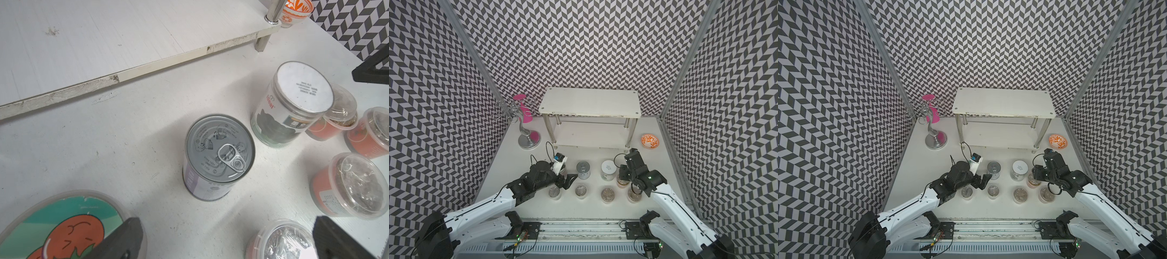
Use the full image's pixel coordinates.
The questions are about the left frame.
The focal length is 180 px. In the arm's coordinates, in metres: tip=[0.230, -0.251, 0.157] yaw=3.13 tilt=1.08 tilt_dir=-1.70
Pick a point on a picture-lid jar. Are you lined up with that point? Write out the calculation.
Picture-lid jar: at (58, 224)
Going straight down, the gripper lands at: (191, 235)
Offset right in the image ≈ -0.100 m
Offset up in the image ≈ 0.001 m
Image right, in the arm's axes = (cos(yaw), sin(yaw)) = (cos(3.13), sin(3.13)) = (-1.000, 0.012)
Image up, in the arm's axes = (-sin(yaw), cos(yaw)) = (-0.012, -1.000)
Move = offset right × image right + offset up × image up = -0.100 × (-1.000, 0.012) + 0.001 × (-0.012, -1.000) = (0.100, -0.002) m
New position = tip + move = (0.230, -0.251) + (0.100, -0.002) = (0.330, -0.253) m
Length of the move = √(0.100² + (-0.002)²) = 0.100 m
Lined up (within 0.02 m)? 0.100 ≥ 0.02, so no
